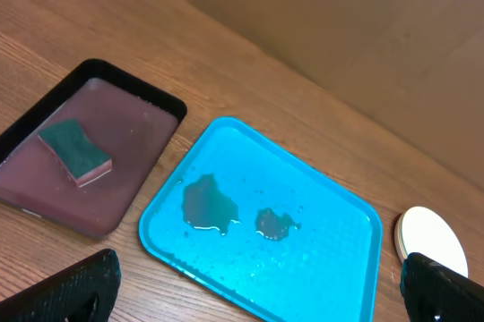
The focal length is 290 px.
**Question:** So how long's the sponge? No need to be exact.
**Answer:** The physical length of the sponge comes to roughly 10 centimeters.

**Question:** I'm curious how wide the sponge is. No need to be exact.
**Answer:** From the image, the width of the sponge is estimated at 5 centimeters.

